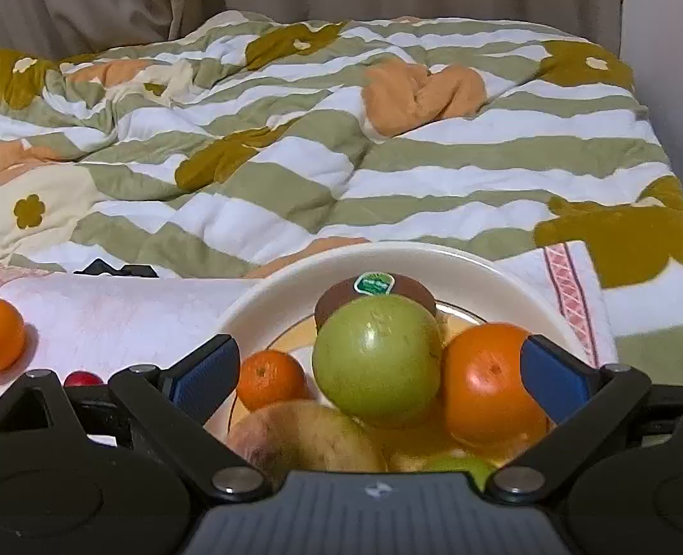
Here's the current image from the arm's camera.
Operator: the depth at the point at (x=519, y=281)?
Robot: It's 24.3cm away.
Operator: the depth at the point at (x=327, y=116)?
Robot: It's 70.0cm away.
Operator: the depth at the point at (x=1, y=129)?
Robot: It's 89.0cm away.
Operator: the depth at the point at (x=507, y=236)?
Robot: It's 47.5cm away.
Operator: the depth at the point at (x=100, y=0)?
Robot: It's 108.6cm away.
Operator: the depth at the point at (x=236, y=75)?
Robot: It's 98.6cm away.
